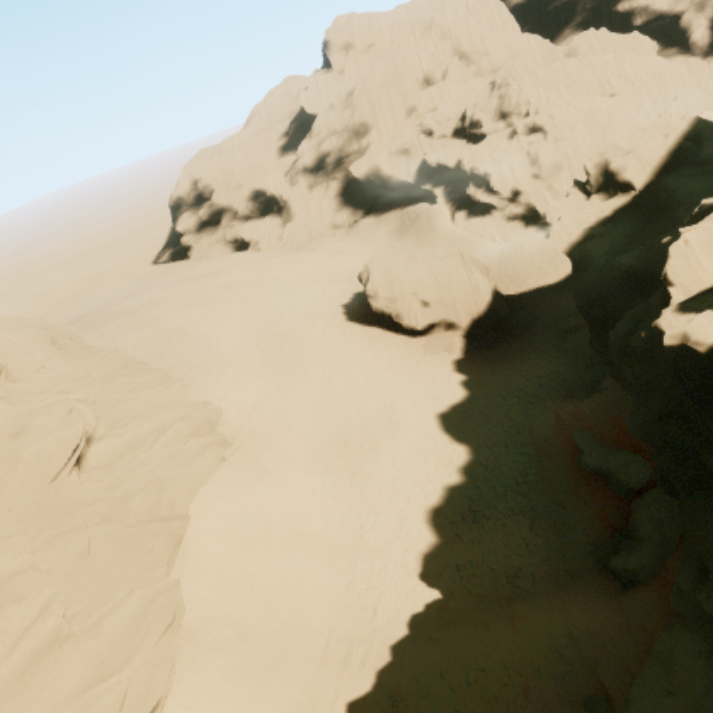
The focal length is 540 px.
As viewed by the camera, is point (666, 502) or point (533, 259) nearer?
point (666, 502)

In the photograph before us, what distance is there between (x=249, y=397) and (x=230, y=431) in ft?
11.8

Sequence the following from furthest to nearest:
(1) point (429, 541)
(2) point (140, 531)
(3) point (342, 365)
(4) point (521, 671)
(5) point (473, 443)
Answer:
1. (3) point (342, 365)
2. (5) point (473, 443)
3. (1) point (429, 541)
4. (2) point (140, 531)
5. (4) point (521, 671)

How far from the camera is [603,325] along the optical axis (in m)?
23.4

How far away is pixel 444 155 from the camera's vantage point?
197 feet

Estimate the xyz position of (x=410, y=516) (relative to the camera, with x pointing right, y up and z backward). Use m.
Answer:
(2.20, -6.67, -24.51)

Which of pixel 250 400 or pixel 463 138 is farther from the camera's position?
pixel 463 138

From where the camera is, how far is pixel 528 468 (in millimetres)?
25604

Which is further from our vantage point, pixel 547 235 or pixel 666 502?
pixel 547 235

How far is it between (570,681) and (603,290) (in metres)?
14.0

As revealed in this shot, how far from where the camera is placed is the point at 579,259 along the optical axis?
26.4 metres

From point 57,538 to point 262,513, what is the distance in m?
8.71

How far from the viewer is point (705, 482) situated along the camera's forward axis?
1568 cm

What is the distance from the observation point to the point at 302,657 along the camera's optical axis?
1819 centimetres

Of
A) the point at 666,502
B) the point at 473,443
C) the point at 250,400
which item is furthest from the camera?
the point at 250,400

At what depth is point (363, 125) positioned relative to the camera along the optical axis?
69.8 metres

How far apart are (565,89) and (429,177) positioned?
16.4 m

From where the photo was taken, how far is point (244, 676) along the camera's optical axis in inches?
642

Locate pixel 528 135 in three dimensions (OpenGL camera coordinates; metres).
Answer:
(16.77, 21.97, -53.34)

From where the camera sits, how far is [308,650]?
1855 cm

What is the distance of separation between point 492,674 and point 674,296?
38.8ft

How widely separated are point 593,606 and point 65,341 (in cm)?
3110

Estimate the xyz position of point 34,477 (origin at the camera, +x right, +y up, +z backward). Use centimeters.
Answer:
(-1032, -381, -1703)
